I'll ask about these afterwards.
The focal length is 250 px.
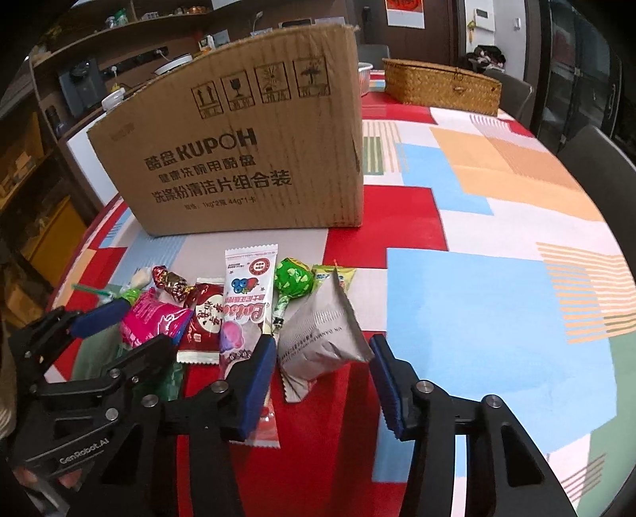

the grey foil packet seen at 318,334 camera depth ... 11 cm.
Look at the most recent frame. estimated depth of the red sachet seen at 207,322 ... 14 cm.
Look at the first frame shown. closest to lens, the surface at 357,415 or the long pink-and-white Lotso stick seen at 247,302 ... The surface at 357,415.
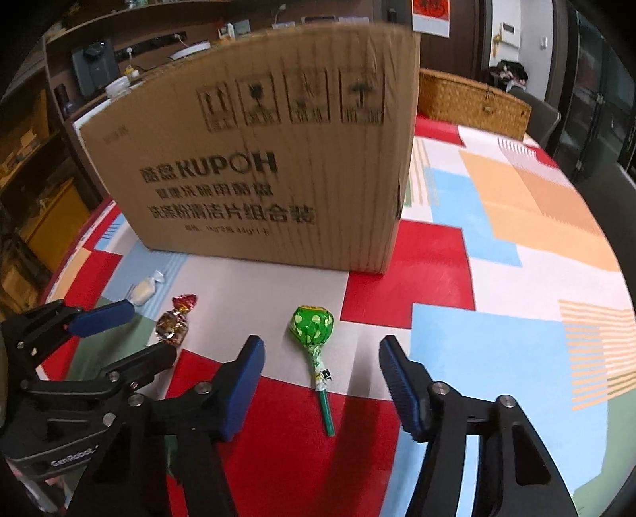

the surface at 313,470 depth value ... 10 cm.
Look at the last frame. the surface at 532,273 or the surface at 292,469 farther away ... The surface at 532,273.
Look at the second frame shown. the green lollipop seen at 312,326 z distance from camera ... 13 cm.
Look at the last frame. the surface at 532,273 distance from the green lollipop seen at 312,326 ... 20 cm.
